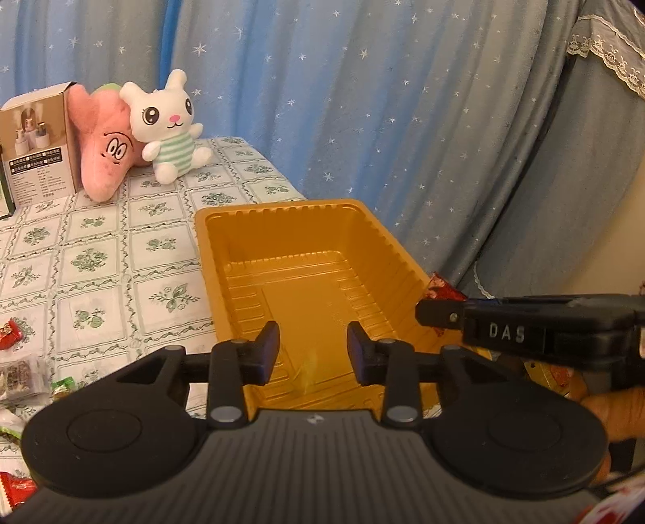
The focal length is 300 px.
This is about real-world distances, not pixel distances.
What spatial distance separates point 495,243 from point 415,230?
0.34 meters

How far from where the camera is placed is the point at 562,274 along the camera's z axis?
2.726 feet

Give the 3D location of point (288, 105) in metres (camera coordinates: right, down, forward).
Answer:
(-0.069, -0.387, 0.709)

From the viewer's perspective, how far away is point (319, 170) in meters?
0.86

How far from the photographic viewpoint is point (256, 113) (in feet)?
2.29

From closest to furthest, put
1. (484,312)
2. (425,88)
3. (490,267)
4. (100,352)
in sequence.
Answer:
1. (484,312)
2. (100,352)
3. (425,88)
4. (490,267)

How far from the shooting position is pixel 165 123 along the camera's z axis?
1.306 ft

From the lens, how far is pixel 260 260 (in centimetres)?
36.3

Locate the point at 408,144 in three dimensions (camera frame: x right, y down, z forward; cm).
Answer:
(30.2, -35.6, 89.7)

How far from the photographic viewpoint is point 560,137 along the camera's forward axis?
67.5cm

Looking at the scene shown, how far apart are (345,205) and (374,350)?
11.85 inches

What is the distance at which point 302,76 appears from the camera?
0.66m

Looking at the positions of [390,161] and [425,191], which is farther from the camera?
[425,191]

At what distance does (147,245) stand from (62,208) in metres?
0.20

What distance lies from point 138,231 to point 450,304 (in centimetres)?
37.0

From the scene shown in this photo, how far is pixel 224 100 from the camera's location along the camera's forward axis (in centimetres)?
60.6

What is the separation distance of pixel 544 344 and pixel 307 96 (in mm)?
769

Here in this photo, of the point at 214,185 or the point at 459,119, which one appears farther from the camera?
the point at 459,119

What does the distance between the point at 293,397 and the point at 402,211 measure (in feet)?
3.19

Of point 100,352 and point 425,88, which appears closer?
point 100,352

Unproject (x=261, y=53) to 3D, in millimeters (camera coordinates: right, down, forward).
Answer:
(-127, -481, 596)

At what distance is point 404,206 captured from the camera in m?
1.09

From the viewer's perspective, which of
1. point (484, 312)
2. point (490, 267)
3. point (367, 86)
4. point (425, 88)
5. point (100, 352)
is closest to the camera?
point (484, 312)
